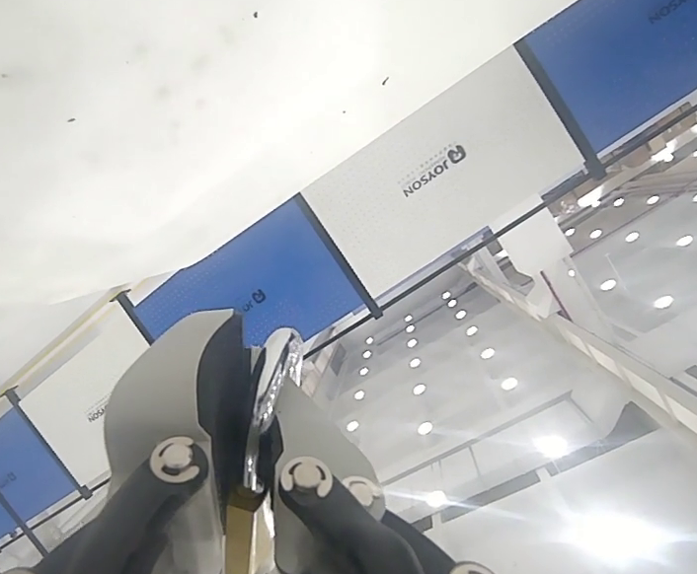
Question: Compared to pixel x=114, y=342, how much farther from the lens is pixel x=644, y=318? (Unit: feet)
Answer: approx. 7.2 ft

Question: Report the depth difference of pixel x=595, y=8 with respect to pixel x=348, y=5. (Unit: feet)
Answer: approx. 8.7 ft

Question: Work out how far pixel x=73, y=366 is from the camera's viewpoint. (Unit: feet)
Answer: approx. 11.9 ft

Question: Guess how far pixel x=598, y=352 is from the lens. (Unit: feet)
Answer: approx. 18.4 ft

